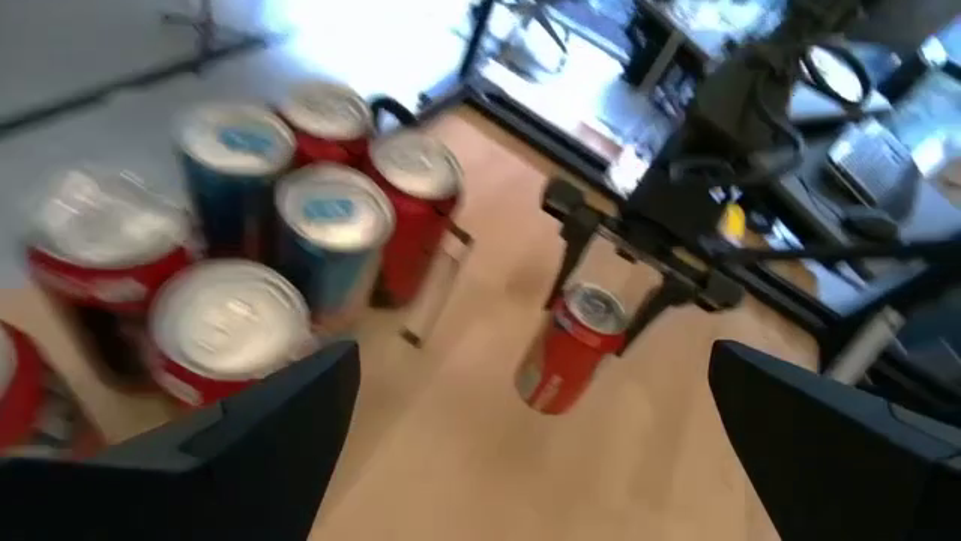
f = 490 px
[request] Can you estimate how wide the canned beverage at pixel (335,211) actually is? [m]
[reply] 0.049
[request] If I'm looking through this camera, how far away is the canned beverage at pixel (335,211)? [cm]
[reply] 23.0
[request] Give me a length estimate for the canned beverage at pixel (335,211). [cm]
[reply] 9.2
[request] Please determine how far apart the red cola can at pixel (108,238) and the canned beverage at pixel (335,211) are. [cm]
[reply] 9.0
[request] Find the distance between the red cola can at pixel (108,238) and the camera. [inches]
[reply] 7.6
